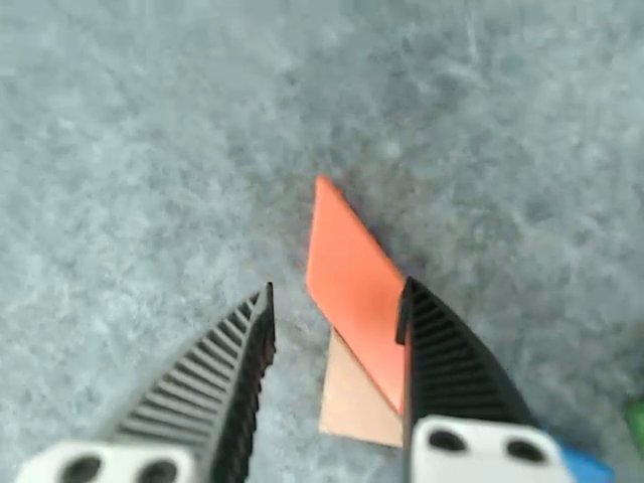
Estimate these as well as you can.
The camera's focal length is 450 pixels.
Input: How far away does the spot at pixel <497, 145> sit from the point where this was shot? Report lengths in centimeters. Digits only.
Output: 13.9
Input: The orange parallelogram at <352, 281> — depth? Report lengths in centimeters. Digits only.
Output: 13.7
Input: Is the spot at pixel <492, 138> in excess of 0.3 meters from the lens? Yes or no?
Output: no
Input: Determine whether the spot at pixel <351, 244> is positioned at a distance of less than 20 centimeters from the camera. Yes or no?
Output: yes
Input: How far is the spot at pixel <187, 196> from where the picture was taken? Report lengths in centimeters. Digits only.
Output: 15.1
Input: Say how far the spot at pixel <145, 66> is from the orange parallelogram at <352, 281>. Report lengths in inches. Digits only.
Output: 3.8
